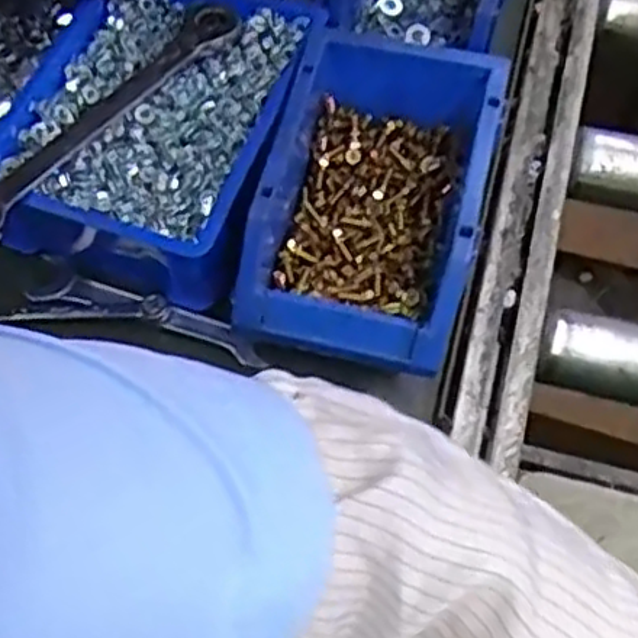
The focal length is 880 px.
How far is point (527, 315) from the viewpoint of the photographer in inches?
20.67

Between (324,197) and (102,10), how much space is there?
178 mm

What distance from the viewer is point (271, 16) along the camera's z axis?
1.763ft

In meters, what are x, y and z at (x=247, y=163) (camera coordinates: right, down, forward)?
(-0.040, -0.085, 0.484)

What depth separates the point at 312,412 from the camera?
10.16 inches

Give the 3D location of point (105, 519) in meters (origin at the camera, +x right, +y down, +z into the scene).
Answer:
(-0.051, 0.048, 0.203)

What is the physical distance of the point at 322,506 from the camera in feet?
0.783

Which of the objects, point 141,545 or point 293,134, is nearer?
point 141,545

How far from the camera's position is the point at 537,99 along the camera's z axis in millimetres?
614

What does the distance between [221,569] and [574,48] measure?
0.514 m

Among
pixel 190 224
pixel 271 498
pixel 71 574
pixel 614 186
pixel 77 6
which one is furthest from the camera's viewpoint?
pixel 614 186

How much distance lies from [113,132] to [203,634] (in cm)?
34.7

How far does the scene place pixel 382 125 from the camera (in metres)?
0.538

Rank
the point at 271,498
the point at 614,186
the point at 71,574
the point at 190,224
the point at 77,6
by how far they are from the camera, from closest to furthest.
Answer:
the point at 71,574, the point at 271,498, the point at 190,224, the point at 77,6, the point at 614,186

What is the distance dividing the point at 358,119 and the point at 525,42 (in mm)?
158

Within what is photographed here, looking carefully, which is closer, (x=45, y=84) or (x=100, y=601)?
(x=100, y=601)

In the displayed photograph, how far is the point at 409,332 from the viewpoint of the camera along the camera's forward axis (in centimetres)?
45.8

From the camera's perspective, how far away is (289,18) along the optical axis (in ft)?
1.771

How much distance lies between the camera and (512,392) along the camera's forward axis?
0.498m

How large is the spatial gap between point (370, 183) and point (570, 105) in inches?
6.41

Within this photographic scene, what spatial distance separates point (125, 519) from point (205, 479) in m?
0.023

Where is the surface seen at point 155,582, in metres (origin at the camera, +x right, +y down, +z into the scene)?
(-0.040, 0.065, 0.210)

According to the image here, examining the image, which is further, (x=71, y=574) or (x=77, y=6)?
(x=77, y=6)
